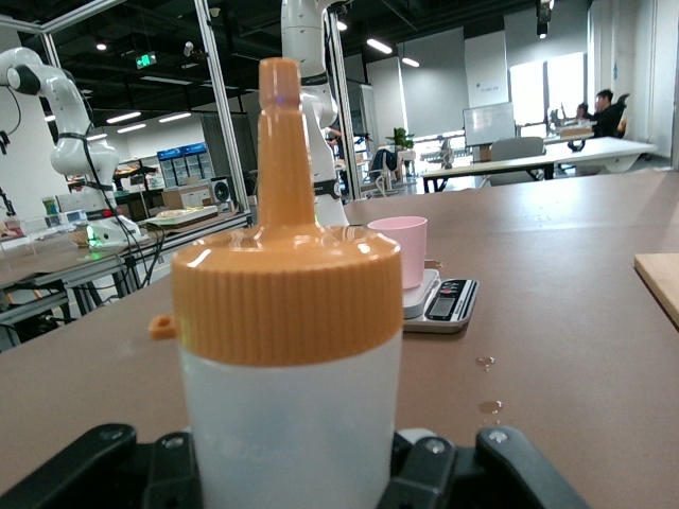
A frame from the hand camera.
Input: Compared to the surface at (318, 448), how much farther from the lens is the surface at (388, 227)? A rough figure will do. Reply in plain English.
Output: Depth difference is 468 mm.
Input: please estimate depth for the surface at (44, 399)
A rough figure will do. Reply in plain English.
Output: Estimated at 462 mm.
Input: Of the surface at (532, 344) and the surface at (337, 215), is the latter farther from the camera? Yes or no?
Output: yes
